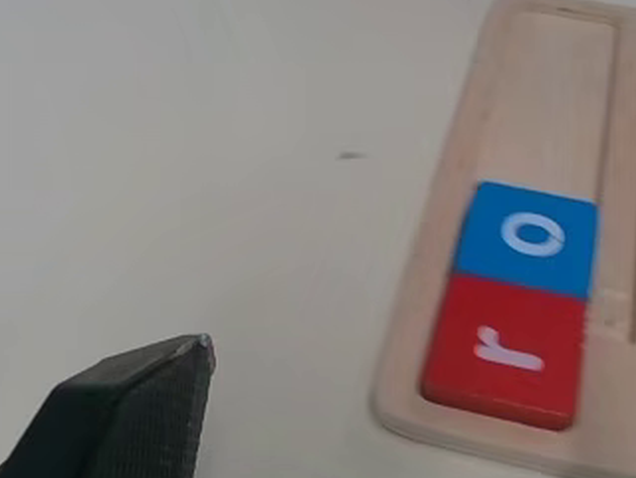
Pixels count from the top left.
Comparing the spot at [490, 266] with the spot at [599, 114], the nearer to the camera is the spot at [490, 266].
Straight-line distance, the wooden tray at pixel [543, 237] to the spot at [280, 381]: 6.8 cm.
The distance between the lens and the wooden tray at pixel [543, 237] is 17.7 cm.
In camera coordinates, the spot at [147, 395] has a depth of 8.5 cm.
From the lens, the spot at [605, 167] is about 20.1 cm away.
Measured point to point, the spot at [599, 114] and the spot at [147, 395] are 17.4 cm apart.
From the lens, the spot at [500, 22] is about 24.9 cm away.
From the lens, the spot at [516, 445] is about 14.7 cm away.
